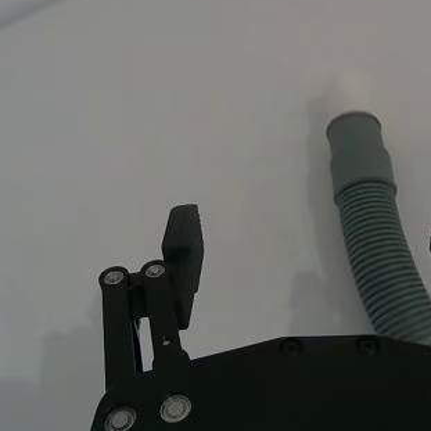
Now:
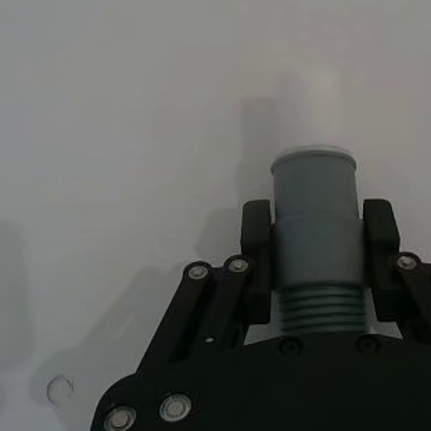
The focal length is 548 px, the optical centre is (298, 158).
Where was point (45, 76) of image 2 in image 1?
[130, 117]
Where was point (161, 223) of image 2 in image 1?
[214, 197]
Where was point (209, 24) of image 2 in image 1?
[239, 72]
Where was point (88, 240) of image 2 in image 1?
[166, 212]
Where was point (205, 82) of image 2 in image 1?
[238, 108]
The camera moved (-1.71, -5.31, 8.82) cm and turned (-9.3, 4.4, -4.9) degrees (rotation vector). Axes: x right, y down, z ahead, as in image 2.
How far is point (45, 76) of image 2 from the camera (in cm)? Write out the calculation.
In image 1: (130, 117)
Lens distortion: small
With the camera's turn undone = (130, 117) rotated by (9.3, -4.4, 4.9) degrees = (85, 6)
Parallax in y = 6 − 76 = -70 px
Pixels from centre = 6 − 158 = -152 px
Depth = (focal length × move down − pixels from centre × move ahead) ÷ parallax = (548 × (-5.31) − (-152) × 8.82) ÷ (-70) = (-2909.88 − (-1340.64)) ÷ (-70) = -1569.24 ÷ (-70) = 22.4 cm
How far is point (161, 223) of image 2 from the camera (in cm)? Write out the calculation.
In image 1: (214, 197)
Lens distortion: small
With the camera's turn undone = (214, 197) rotated by (9.3, -4.4, 4.9) degrees = (171, 99)
Parallax in y = 99 − 223 = -124 px
Pixels from centre = 99 − 158 = -59 px
Depth = (focal length × move down − pixels from centre × move ahead) ÷ parallax = (548 × (-5.31) − (-59) × 8.82) ÷ (-124) = (-2909.88 − (-520.38)) ÷ (-124) = -2389.5 ÷ (-124) = 19.3 cm
